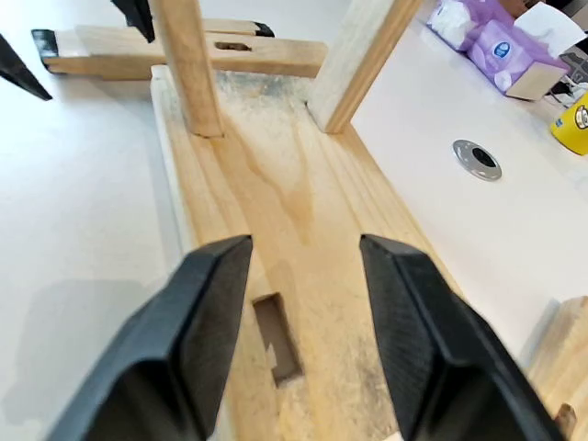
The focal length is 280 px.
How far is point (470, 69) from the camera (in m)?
0.46
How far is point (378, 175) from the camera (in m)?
0.20
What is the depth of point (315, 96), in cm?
20.5
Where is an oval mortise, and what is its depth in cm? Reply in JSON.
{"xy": [280, 353], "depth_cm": 11.9}
